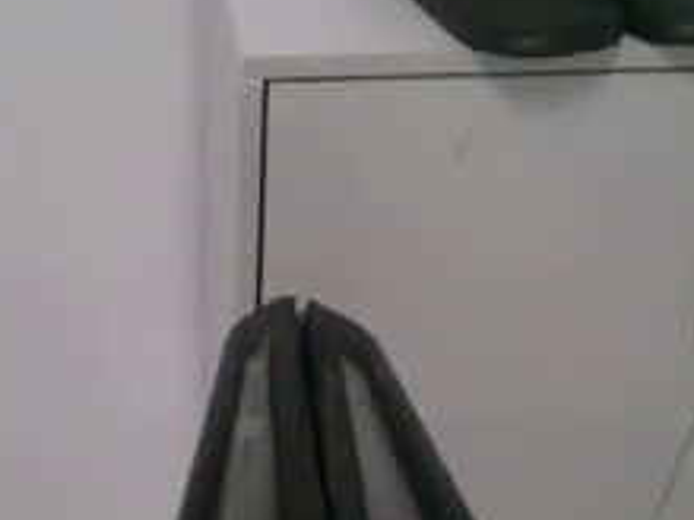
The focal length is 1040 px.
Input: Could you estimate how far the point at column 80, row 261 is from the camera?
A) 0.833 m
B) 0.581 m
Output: A
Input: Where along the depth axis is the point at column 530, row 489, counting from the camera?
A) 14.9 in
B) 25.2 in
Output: B
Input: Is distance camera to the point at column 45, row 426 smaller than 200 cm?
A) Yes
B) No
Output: A
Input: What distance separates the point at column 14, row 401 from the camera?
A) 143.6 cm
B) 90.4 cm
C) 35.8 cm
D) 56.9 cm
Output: B
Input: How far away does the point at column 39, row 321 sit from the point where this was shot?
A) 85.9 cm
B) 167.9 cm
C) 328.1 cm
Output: A
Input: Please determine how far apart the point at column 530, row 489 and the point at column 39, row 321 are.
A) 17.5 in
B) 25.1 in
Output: A
